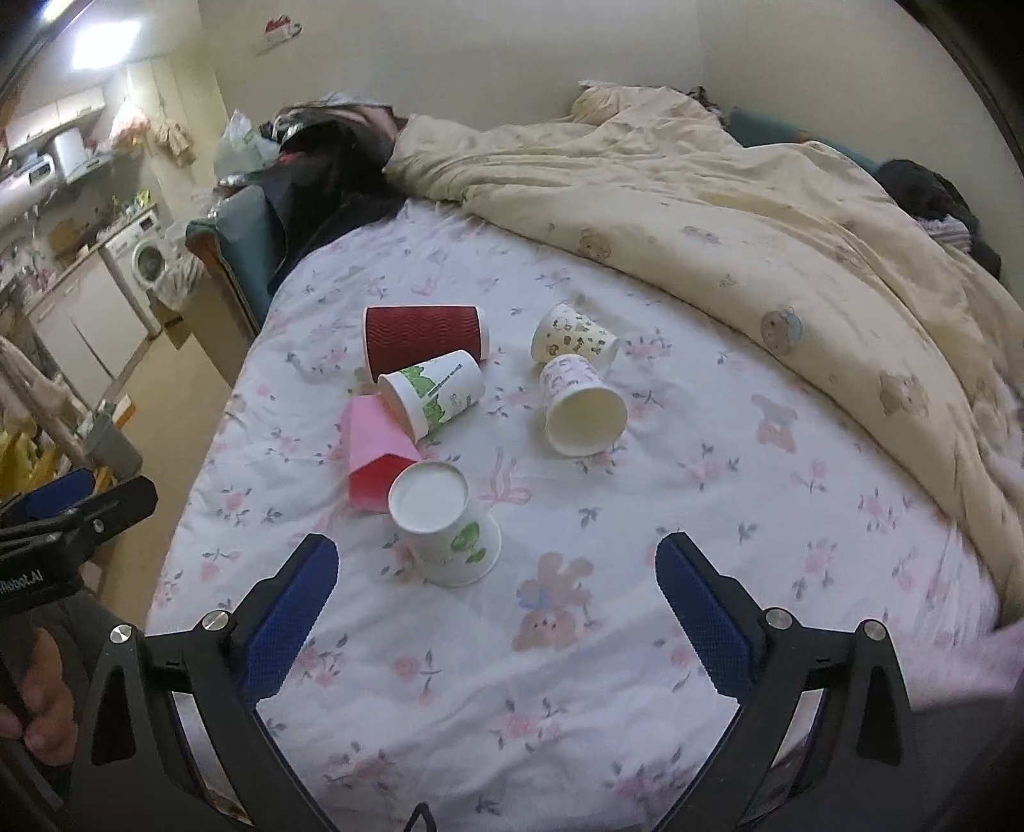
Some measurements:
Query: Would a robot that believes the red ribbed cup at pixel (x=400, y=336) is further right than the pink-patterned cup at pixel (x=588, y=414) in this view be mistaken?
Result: yes
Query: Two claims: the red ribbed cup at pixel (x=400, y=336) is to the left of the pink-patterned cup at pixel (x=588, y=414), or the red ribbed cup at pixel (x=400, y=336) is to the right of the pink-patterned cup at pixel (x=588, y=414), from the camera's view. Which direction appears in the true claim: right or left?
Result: left
